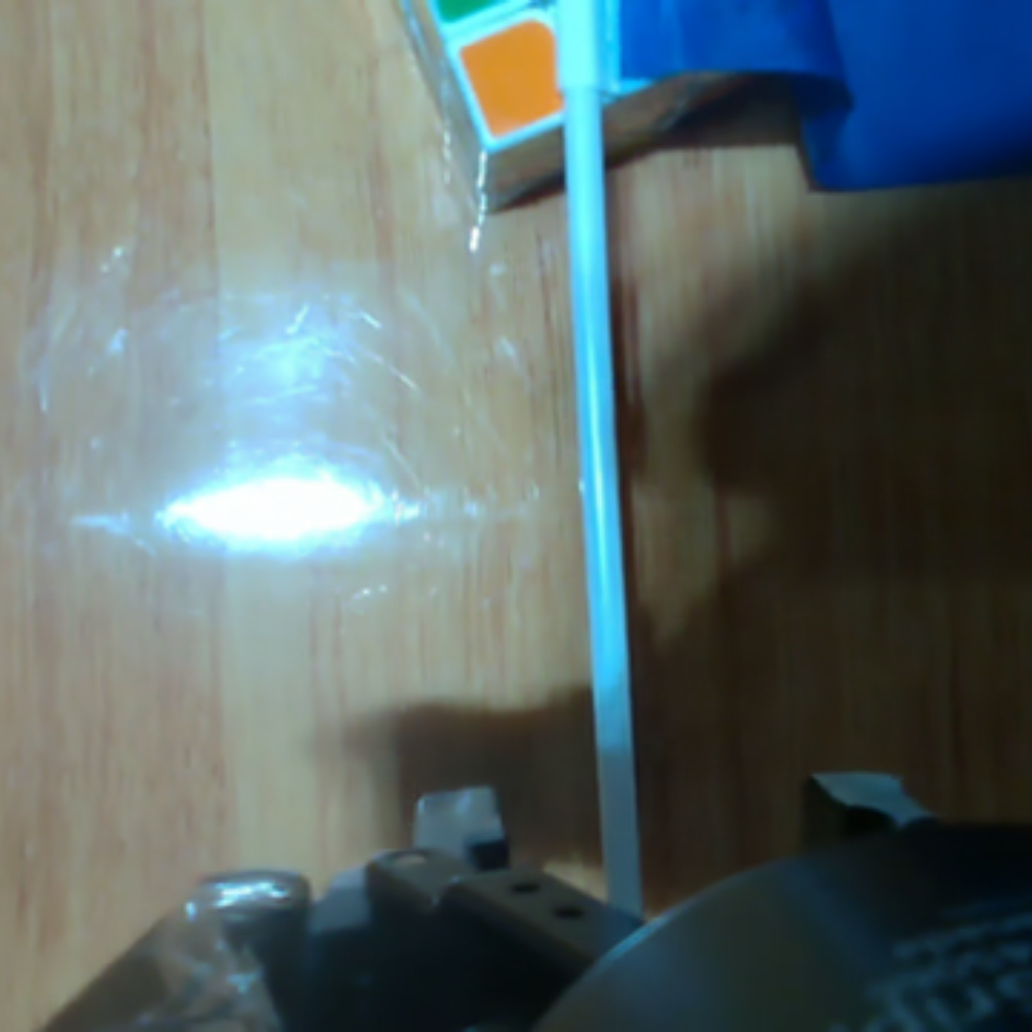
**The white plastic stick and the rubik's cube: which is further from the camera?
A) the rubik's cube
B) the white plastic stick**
B

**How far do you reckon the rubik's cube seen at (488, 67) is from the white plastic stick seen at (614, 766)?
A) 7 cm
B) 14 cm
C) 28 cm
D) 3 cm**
B

